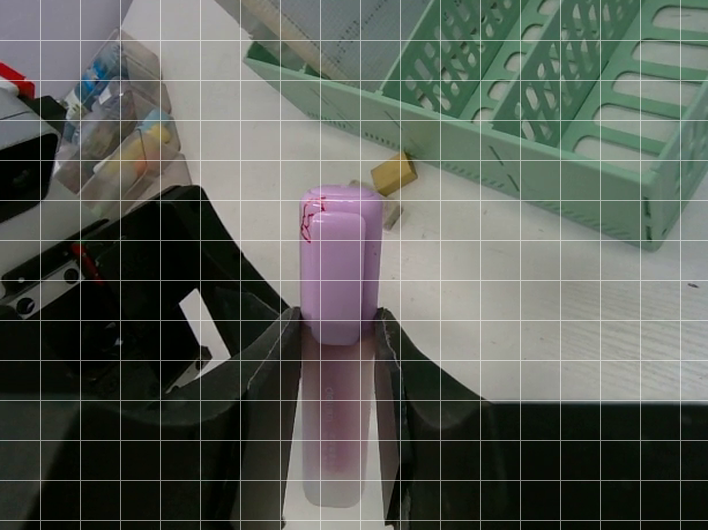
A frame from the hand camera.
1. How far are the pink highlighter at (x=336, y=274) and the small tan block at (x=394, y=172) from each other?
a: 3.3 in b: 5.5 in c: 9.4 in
c
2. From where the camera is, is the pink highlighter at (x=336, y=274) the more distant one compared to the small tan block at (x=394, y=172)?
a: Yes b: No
b
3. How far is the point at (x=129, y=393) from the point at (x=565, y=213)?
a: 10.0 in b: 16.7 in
a
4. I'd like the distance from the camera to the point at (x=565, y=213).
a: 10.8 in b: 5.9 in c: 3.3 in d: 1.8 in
a
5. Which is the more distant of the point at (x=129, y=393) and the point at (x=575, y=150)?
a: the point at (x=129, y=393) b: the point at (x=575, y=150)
b
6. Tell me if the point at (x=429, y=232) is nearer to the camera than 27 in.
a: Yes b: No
a
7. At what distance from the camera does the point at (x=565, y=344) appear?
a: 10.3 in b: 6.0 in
a
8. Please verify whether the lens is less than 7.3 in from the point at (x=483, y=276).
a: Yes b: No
b
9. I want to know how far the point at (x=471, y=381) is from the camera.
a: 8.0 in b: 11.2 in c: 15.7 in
b
